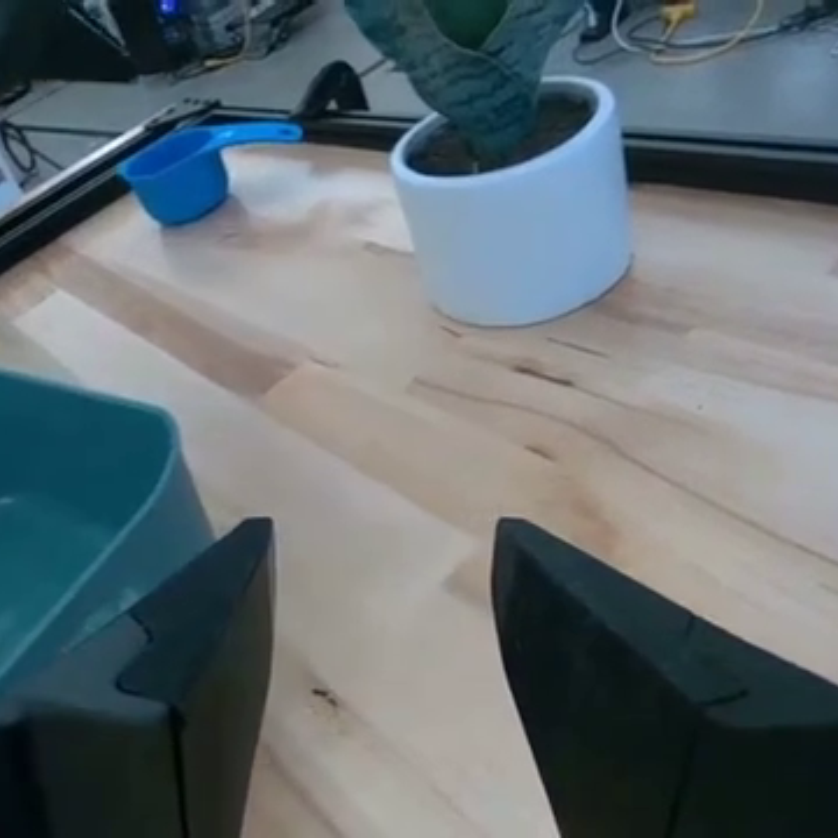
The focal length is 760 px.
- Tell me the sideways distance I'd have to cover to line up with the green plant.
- 4.5 cm right
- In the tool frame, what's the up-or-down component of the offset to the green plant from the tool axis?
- 9.0 cm up
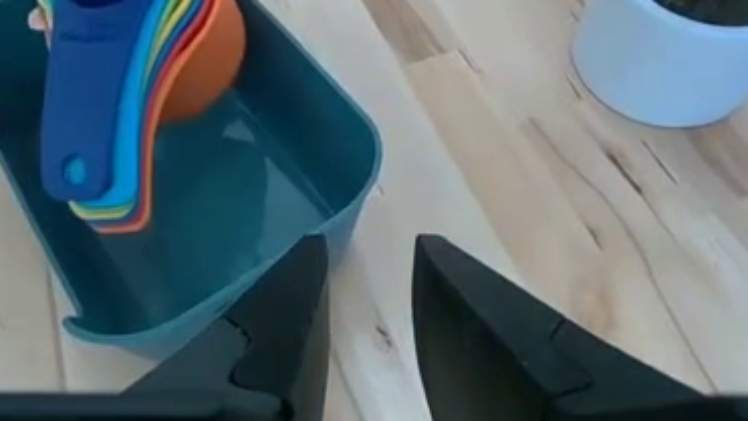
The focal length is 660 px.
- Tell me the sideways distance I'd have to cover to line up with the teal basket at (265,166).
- 3.6 cm left
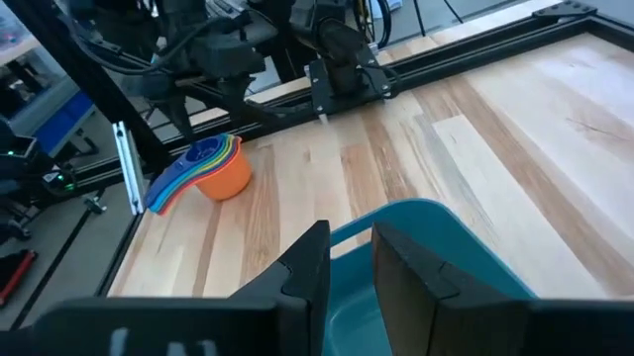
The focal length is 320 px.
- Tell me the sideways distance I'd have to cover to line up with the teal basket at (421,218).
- 6.9 cm right
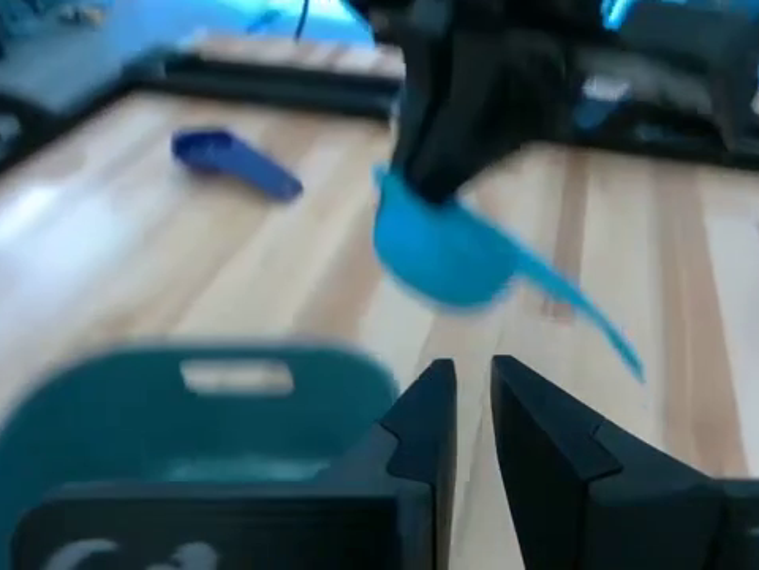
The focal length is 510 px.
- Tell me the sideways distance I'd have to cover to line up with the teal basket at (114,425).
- 14.6 cm left
